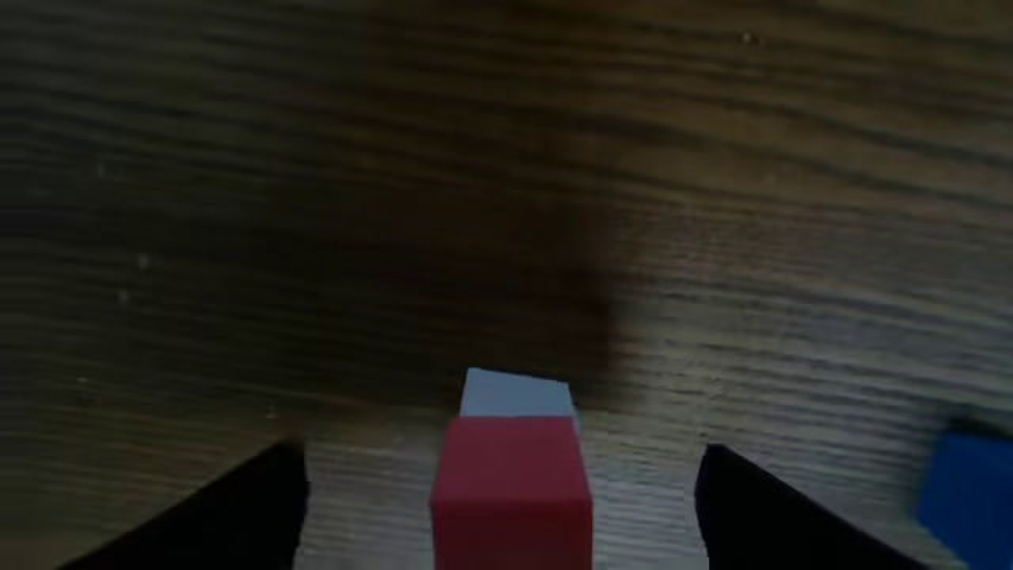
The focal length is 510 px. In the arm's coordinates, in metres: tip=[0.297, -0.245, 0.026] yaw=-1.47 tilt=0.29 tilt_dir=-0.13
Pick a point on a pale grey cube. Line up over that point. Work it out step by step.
Pale grey cube: at (518, 393)
Where the gripper would land: (496, 476)
Offset right in the picture ≈ 0.005 m
Offset up in the picture ≈ 0.007 m
Picture right, in the arm's axes = (cos(yaw), sin(yaw)) = (cos(-1.47), sin(-1.47)) = (0.101, -0.995)
Picture up, in the arm's axes = (-sin(yaw), cos(yaw)) = (0.995, 0.101)
Move = offset right * picture right + offset up * picture up = 0.005 * (0.101, -0.995) + 0.007 * (0.995, 0.101) = (0.007, -0.004) m
Goal = tip + move = (0.297, -0.245) + (0.007, -0.004) = (0.304, -0.249) m
Distance to move = sqrt(0.007^2 + (-0.004)^2) = 0.008 m
Lined up to begin with (within 0.02 m)? 0.008 < 0.02, so yes
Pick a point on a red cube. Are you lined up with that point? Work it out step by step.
Red cube: at (513, 494)
Where the gripper would land: (496, 476)
Offset right in the picture ≈ 0.003 m
Offset up in the picture ≈ 0.007 m (measured parallel to the ground, though from here the point appears below the landing spot)
Picture right, in the arm's axes = (cos(yaw), sin(yaw)) = (cos(-1.47), sin(-1.47)) = (0.101, -0.995)
Picture up, in the arm's axes = (-sin(yaw), cos(yaw)) = (0.995, 0.101)
Move = offset right * picture right + offset up * picture up = 0.003 * (0.101, -0.995) + 0.007 * (0.995, 0.101) = (0.007, -0.002) m
Goal = tip + move = (0.297, -0.245) + (0.007, -0.002) = (0.304, -0.247) m
Distance to move = sqrt(0.007^2 + (-0.002)^2) = 0.007 m
Lined up (within 0.02 m)? 0.007 < 0.02, so yes
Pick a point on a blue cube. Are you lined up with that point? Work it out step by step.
Blue cube: at (966, 491)
Where the gripper would land: (496, 476)
Offset right in the picture ≈ 0.113 m
Offset up in the picture ≈ -0.017 m
Picture right, in the arm's axes = (cos(yaw), sin(yaw)) = (cos(-1.47), sin(-1.47)) = (0.101, -0.995)
Picture up, in the arm's axes = (-sin(yaw), cos(yaw)) = (0.995, 0.101)
Move = offset right * picture right + offset up * picture up = 0.113 * (0.101, -0.995) + (-0.017) * (0.995, 0.101) = (-0.006, -0.114) m
Goal = tip + move = (0.297, -0.245) + (-0.006, -0.114) = (0.291, -0.359) m
Distance to move = sqrt((-0.006)^2 + (-0.114)^2) = 0.114 m
Lined up (within 0.02 m)? 0.114 >= 0.02, so no
